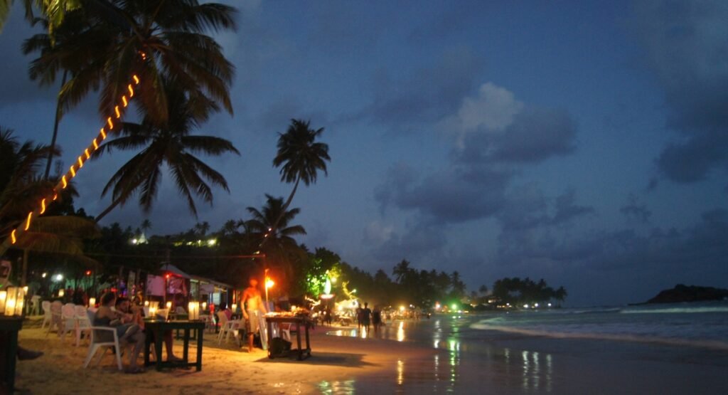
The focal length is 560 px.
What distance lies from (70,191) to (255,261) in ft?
55.4

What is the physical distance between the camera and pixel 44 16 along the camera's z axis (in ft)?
33.0

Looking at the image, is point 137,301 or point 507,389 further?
point 137,301

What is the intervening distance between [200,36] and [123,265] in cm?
2033

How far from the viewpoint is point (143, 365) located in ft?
26.4

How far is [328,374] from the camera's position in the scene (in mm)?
8211

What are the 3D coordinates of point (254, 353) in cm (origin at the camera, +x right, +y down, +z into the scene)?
(-221, 313, 1123)

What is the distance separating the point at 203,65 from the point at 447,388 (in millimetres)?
10312

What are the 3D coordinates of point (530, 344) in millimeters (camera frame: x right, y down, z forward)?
(5144, 4541, 17250)

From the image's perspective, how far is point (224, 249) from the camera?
41.5 metres

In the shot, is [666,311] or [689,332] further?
[666,311]

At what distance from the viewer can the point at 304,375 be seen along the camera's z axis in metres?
7.99

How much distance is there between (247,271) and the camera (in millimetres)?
37031

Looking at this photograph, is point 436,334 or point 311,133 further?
point 311,133

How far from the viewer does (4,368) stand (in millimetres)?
4988

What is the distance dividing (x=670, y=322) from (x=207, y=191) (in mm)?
28314

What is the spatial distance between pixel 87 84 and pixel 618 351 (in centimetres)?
1519

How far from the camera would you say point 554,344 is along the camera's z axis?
1727cm

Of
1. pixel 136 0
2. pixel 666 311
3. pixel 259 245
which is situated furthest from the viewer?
pixel 666 311

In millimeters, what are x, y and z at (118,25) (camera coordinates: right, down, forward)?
(-5279, -3698, 12016)

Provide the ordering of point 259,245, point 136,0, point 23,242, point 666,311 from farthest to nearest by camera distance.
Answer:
point 666,311, point 259,245, point 23,242, point 136,0

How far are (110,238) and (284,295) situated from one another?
15.6 metres

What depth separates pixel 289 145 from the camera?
38375mm
